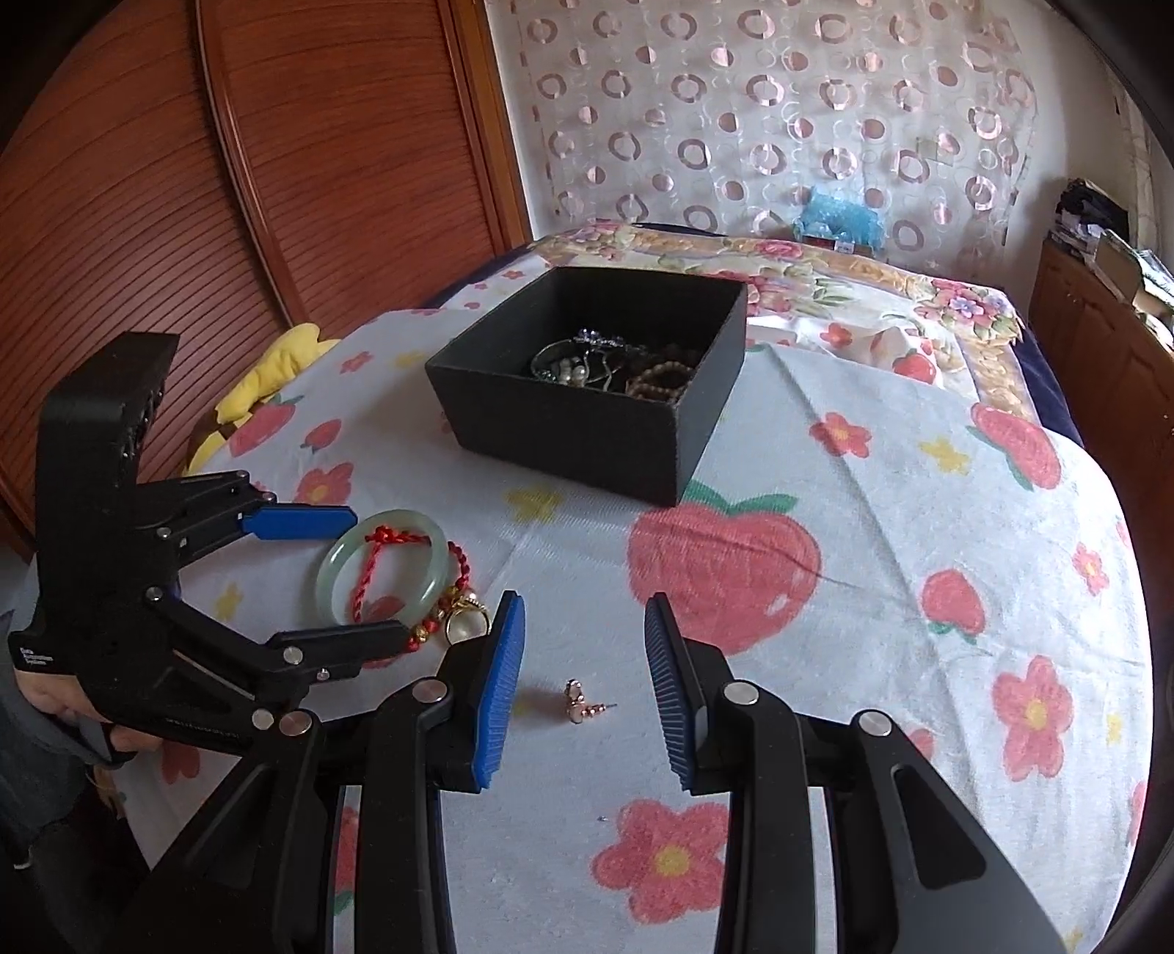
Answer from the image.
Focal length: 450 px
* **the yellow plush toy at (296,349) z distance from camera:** 0.526 m
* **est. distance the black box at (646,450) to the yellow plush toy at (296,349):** 0.592 m
